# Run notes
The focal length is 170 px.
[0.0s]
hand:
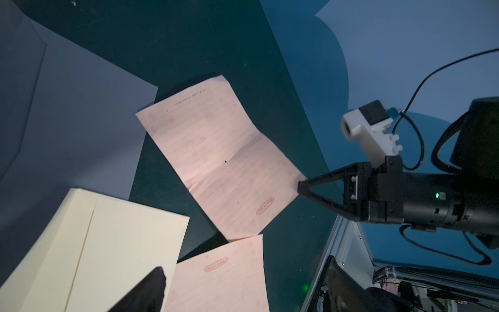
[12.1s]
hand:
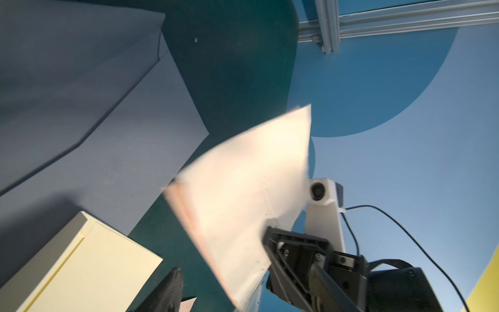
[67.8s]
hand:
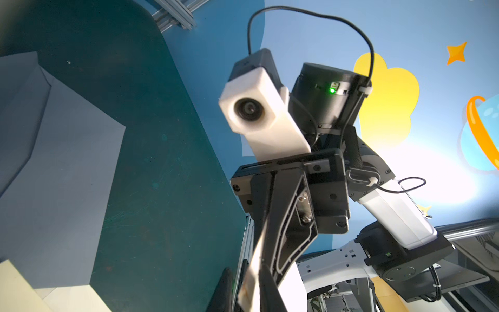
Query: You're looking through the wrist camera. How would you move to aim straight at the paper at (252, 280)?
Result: 0.3 cm right and 0.6 cm down, roughly.
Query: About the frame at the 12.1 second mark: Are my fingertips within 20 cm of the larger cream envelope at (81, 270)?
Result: Yes
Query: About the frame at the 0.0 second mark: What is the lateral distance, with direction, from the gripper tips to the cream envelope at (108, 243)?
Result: Around 13.3 cm left.
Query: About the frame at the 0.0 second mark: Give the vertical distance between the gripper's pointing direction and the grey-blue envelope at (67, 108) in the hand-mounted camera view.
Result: The grey-blue envelope at (67, 108) is 6.3 cm up.
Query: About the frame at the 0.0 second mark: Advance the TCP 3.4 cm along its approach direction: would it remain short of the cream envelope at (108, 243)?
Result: Yes
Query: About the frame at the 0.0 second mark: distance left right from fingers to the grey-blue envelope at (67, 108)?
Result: 16.5 cm left, more or less.
